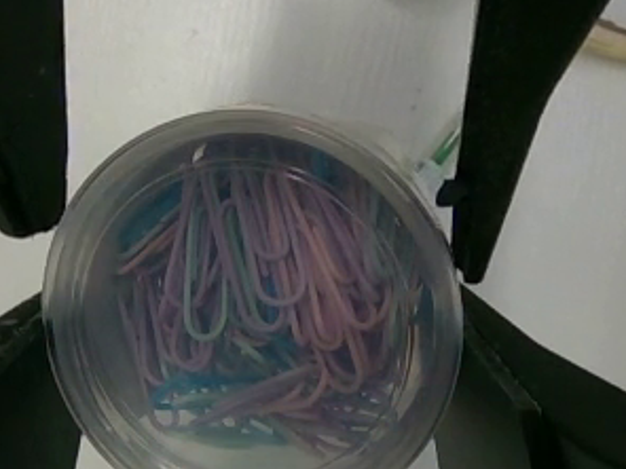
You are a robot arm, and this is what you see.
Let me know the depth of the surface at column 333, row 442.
11.8 centimeters

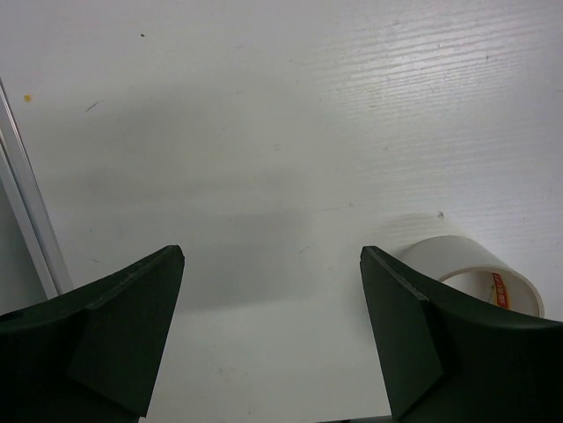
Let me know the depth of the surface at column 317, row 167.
21.9 centimeters

